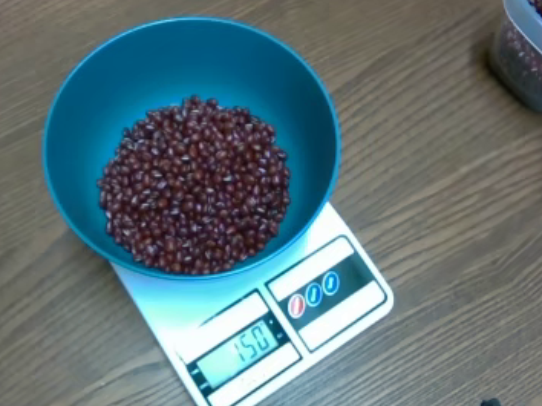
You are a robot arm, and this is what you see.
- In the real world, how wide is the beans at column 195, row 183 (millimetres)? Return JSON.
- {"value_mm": 126}
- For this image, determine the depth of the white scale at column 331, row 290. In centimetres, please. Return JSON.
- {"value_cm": 34.1}
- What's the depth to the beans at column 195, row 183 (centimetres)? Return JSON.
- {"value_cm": 32.1}
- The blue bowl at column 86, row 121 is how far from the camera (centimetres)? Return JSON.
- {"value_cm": 31.3}
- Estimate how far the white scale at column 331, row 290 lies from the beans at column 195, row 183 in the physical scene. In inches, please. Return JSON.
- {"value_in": 4.6}
